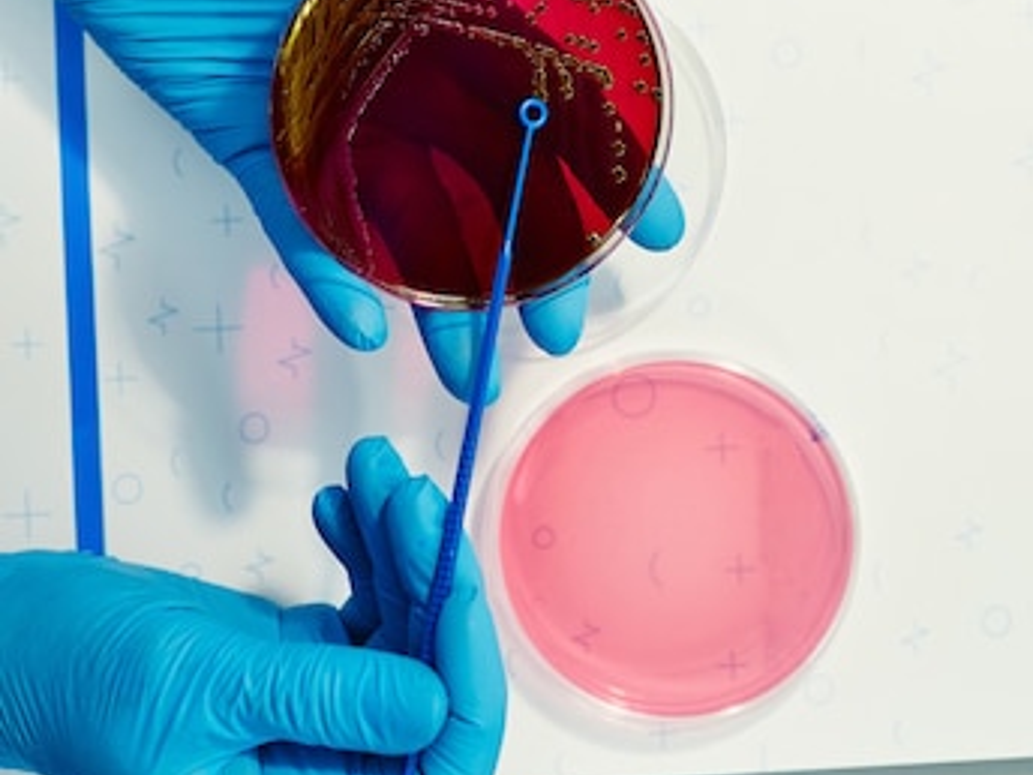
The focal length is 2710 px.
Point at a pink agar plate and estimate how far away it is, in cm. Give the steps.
Location: (677, 539)
Edge pixels: (518, 623), (833, 455)
Size in the image = sqrt((833 - 518)^2 + (623 - 455)^2) = 357 px
Actual size ≈ 8.9 cm
Distance from the camera = focal length * actual size / size in the image = 2710 * 8.9 / 357 = 67.6 cm
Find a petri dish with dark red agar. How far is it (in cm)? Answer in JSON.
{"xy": [457, 97], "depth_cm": 59.6}
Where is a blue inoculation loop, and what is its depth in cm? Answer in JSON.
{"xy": [454, 512], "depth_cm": 59.1}
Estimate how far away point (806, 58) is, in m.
0.67
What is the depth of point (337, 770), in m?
0.62
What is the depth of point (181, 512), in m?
0.67
